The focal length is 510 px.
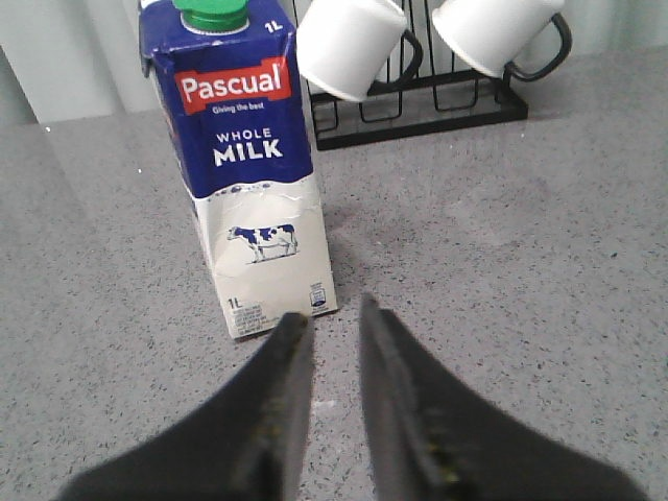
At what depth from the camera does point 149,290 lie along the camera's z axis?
0.397m

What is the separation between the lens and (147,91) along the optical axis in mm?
700

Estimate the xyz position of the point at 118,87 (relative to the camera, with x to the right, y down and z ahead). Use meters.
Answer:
(-0.294, -0.191, 0.701)

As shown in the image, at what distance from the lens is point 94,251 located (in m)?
0.451

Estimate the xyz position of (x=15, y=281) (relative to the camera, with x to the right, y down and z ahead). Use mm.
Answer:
(-266, 45, 429)

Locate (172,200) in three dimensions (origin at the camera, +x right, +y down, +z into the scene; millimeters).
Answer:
(-159, -26, 503)

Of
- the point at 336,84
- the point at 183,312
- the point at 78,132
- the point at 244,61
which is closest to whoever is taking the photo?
the point at 244,61

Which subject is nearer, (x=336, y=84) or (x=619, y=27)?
(x=336, y=84)

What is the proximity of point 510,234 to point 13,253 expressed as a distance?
0.431 meters

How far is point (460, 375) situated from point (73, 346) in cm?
26.2

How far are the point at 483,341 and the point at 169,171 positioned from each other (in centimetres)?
38.1

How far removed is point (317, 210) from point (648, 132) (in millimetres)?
371

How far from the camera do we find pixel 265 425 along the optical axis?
7.0 centimetres

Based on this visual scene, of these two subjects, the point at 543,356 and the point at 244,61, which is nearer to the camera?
the point at 244,61

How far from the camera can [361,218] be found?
0.438 meters

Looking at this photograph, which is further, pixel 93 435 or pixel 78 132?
pixel 78 132

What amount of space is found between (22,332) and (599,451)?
381 millimetres

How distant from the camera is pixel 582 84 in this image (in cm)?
59.7

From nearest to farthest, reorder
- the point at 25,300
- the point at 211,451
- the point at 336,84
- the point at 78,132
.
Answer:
the point at 211,451, the point at 25,300, the point at 336,84, the point at 78,132

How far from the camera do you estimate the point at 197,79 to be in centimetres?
24.7

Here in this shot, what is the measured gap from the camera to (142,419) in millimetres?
304

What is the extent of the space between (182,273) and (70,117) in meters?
0.429

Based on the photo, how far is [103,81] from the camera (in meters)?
0.689
